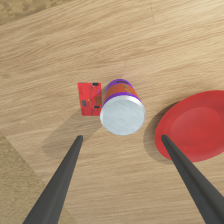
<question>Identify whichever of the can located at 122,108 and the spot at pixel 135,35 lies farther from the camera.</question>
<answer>It's the spot at pixel 135,35.</answer>
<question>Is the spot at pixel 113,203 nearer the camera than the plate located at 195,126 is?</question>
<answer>No</answer>
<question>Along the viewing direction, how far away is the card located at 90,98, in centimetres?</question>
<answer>Roughly 27.5 centimetres.</answer>
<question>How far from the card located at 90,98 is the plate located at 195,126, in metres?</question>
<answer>Roughly 0.285 metres in a straight line.</answer>
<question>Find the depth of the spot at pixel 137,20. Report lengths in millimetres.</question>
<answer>Estimated at 207 millimetres.</answer>
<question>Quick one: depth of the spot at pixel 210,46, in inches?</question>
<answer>About 8.8 inches.</answer>
